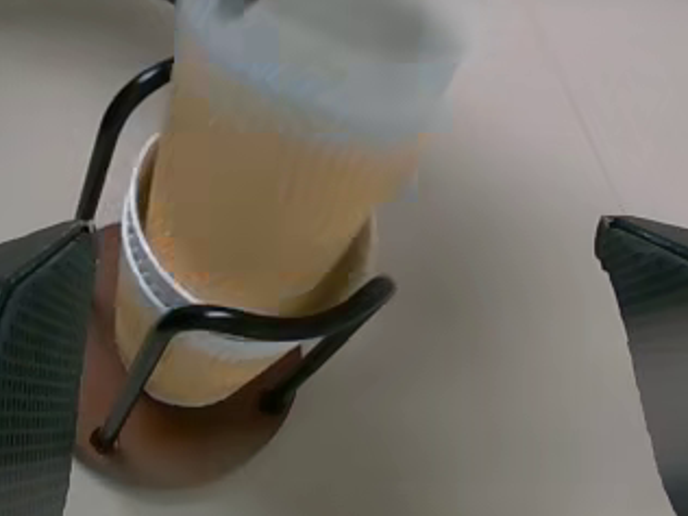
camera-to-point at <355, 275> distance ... 24.0 cm
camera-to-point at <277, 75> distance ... 18.2 cm
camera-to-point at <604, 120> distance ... 48.5 cm
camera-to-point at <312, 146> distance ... 19.2 cm
